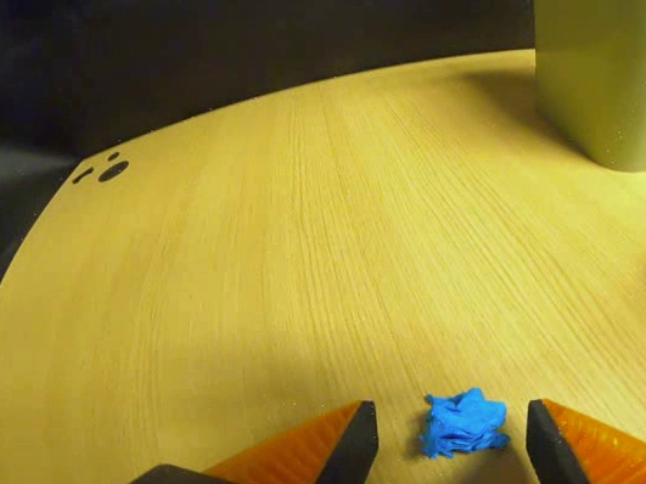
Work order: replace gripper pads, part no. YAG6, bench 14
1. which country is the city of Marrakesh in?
Marrakesh is in Morocco.
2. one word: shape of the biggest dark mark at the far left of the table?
oval
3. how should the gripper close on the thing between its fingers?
gently, it's light and crushable
4. depth check: the spot at pixel x=375, y=318 vs the spot at pixel x=116, y=279, which is farther
That would be the spot at pixel x=116, y=279.
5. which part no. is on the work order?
The part number is YAG6.
6. What's the distance from my viewpoint to the spot at pixel x=481, y=303? No need to be exact.
About 194 millimeters from the camera.
7. depth check: the crumpled paper at x=464, y=423 beyond the tabletop at x=297, y=248? Answer yes or no.
No.
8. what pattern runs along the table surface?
fine wood grain lines
